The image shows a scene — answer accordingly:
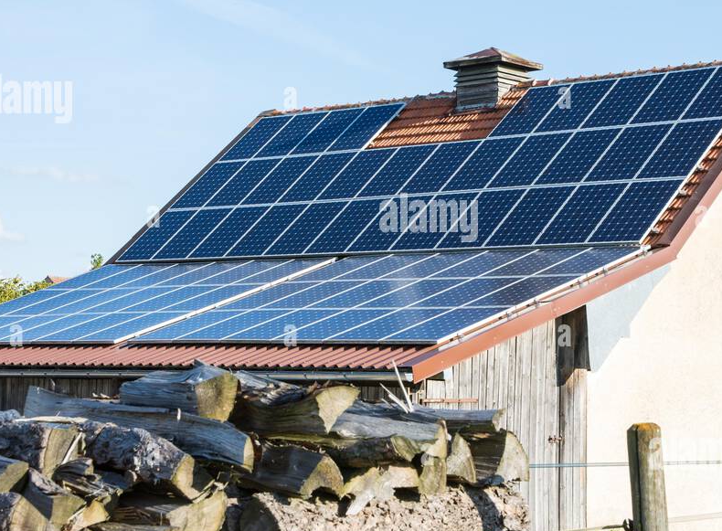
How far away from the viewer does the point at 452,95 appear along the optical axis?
1049 inches

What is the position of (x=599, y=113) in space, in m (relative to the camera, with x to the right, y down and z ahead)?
(3.95, -2.51, 23.20)

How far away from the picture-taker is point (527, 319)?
647 inches

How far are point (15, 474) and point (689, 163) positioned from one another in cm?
1359

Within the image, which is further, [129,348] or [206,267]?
[206,267]

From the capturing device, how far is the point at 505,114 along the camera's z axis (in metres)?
24.7

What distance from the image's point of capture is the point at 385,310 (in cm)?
1790

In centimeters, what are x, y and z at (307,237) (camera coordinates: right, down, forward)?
(-88, -47, 2351)

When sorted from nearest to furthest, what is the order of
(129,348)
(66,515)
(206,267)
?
(66,515)
(129,348)
(206,267)

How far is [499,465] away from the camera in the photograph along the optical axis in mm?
11621

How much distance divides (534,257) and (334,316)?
3.21m

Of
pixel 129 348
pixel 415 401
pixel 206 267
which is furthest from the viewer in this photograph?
pixel 206 267

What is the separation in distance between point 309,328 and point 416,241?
4.69 metres

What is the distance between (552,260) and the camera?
62.5ft

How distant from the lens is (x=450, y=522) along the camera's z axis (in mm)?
11065

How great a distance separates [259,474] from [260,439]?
1.77 ft

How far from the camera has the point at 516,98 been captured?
83.0 ft

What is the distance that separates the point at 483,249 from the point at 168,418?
11025 mm

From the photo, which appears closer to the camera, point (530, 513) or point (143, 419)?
point (143, 419)

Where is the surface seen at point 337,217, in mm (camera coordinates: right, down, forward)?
(-388, -810, 23668)

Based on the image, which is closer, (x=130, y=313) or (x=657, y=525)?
(x=657, y=525)

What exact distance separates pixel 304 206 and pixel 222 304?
4731mm

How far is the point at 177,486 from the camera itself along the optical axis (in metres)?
9.57
